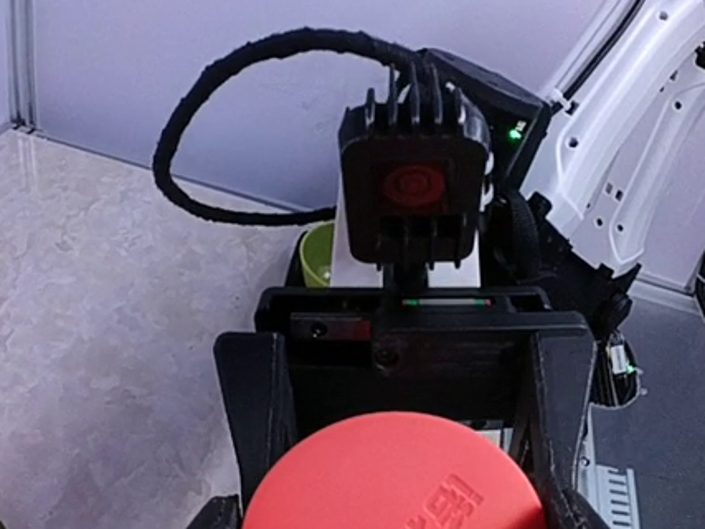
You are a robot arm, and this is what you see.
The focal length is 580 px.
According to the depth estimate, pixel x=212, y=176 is 0.79m from the camera.
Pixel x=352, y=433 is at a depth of 0.09m.
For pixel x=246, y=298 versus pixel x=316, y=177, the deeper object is pixel x=316, y=177.
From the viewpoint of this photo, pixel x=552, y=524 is 0.09m away.
